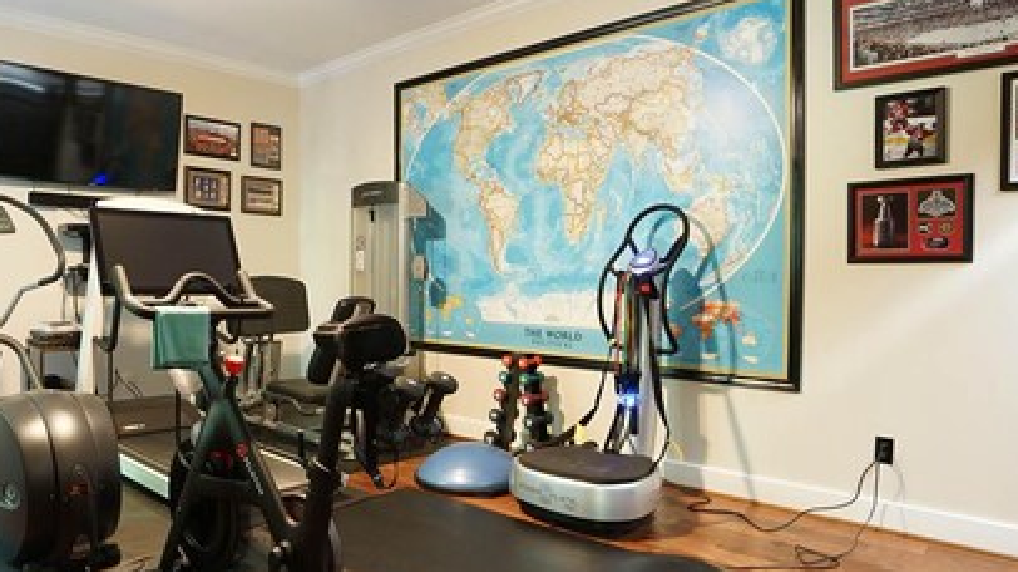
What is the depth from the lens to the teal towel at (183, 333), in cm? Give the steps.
Edge pixels: (183, 305), (183, 369)
Actual span across the line of sight ~ 19.1 cm
Span in the image = 369 - 305 = 64 px
Focal length ~ 670 px
Distance = focal length * actual span / span in the image = 670 * 19.1 / 64 = 200.0 cm
